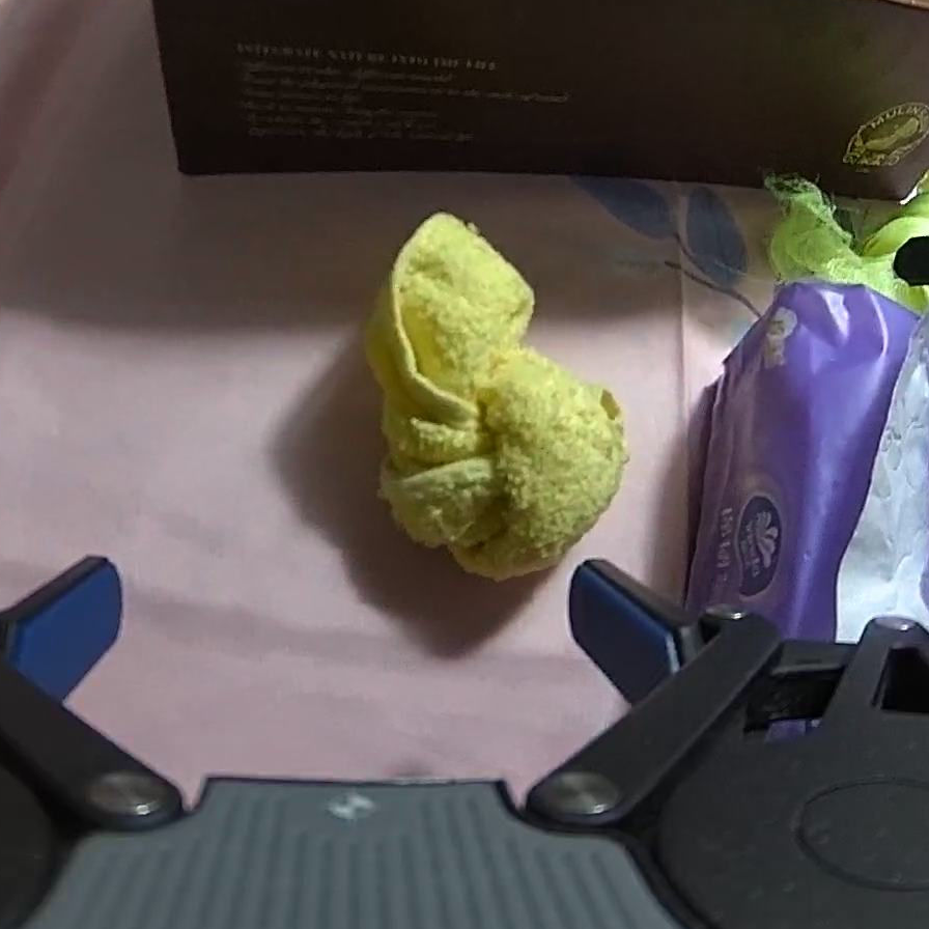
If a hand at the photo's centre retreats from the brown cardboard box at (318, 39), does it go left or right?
right
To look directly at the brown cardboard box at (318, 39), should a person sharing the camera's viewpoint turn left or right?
left
